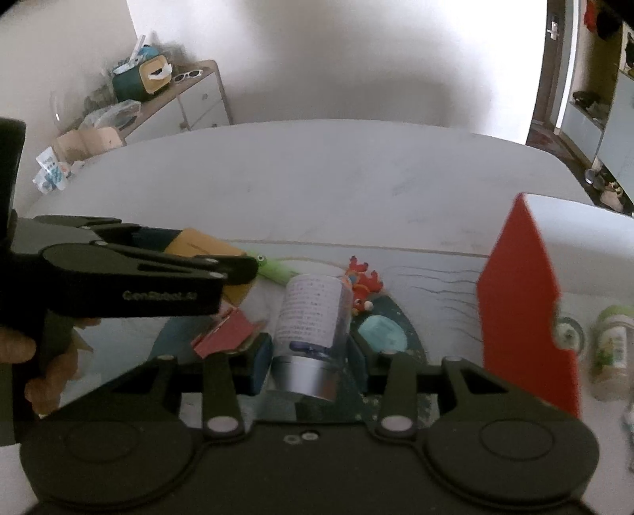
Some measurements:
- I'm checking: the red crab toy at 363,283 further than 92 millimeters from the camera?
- yes
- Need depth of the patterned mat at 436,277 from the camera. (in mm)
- 240 millimeters
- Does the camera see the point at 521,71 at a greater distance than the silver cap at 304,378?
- yes
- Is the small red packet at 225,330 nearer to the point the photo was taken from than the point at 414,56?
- yes
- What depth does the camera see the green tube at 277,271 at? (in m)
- 0.255 meters
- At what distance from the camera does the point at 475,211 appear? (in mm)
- 279 millimeters
